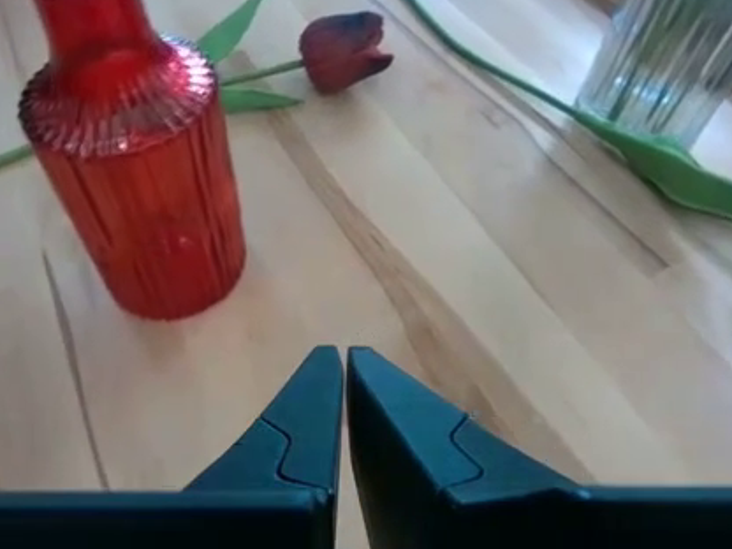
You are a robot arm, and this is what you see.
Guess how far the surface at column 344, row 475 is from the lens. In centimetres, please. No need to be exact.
It's roughly 19 centimetres from the lens.
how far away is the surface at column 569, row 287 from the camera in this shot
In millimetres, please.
It's 238 millimetres away.
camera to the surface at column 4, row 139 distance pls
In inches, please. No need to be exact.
10 inches, roughly.
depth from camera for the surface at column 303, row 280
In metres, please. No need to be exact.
The depth is 0.23 metres.
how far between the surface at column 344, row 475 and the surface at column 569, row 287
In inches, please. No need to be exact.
roughly 5 inches
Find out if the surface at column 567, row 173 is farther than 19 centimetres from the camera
yes
